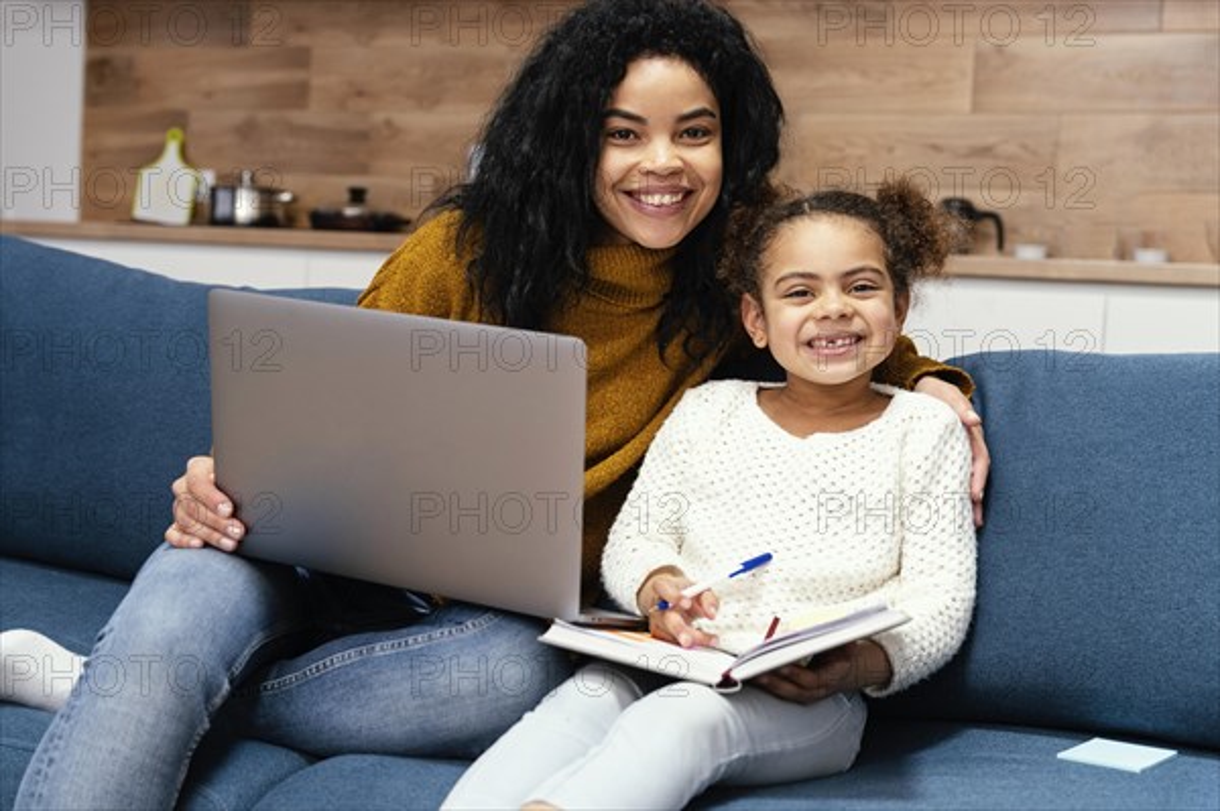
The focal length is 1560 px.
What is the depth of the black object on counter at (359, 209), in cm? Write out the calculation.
Edges: (308, 215), (410, 220)
Physical span ≈ 23.7 cm
Span in the image = √((410 - 308)² + (220 - 215)²) = 102 px
Distance = focal length × physical span / span in the image = 1560 × 23.7 / 102 = 362.5 cm
